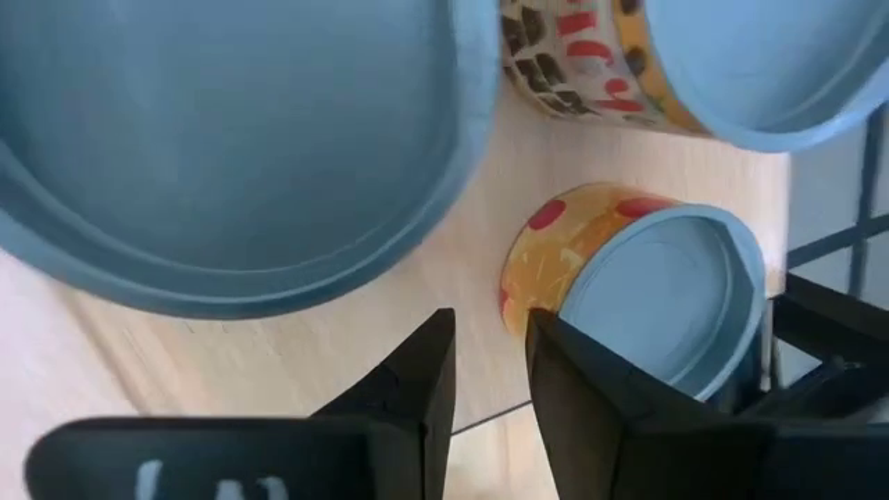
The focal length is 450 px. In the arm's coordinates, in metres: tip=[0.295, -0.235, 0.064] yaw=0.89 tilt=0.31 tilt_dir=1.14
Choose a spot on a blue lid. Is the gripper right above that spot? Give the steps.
Blue lid: pixel (775, 67)
Going straight down, the gripper lands at: (459, 293)
Gap right in the picture: about 0.039 m
Gap up in the picture: about 0.058 m
Picture right, in the arm's axes = (cos(yaw), sin(yaw)) = (cos(0.89), sin(0.89)) = (0.629, 0.777)
Picture up, in the arm's axes = (-sin(yaw), cos(yaw)) = (-0.777, 0.629)
Move = gap right * picture right + gap up * picture up = 0.039 * (0.629, 0.777) + 0.058 * (-0.777, 0.629) = (-0.021, 0.067) m
Target = tip + move = (0.295, -0.235) + (-0.021, 0.067) = (0.274, -0.168) m
Distance to move = sqrt((-0.021)^2 + 0.067^2) = 0.070 m
Lined up (within 0.02 m)? 0.070 >= 0.02, so no
